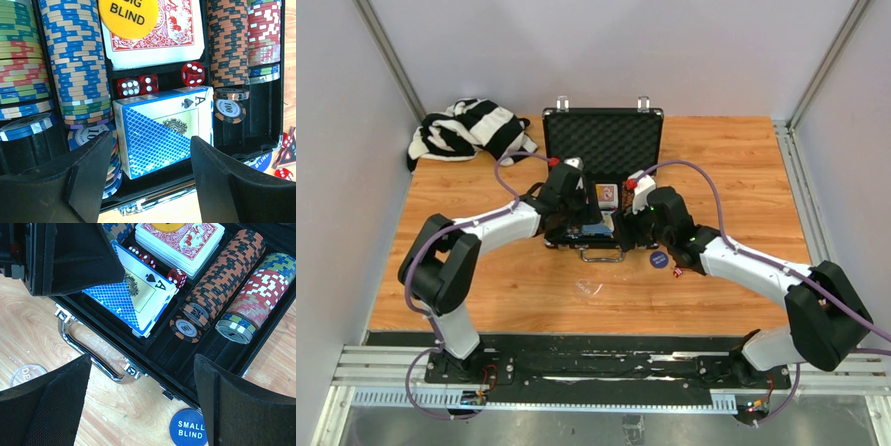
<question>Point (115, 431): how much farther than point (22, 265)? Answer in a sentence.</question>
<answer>How much farther point (115, 431) is than point (22, 265) from the camera: 12.5 centimeters.</answer>
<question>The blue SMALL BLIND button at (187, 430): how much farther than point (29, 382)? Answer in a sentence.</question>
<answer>How much farther the blue SMALL BLIND button at (187, 430) is than point (29, 382) from the camera: 14.1 centimeters.</answer>
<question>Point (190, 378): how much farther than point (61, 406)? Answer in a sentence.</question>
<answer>How much farther point (190, 378) is than point (61, 406) from the camera: 13.1 centimeters.</answer>
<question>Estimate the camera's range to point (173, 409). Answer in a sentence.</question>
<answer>From the viewpoint of this photo, point (173, 409) is 24.3 centimeters away.</answer>
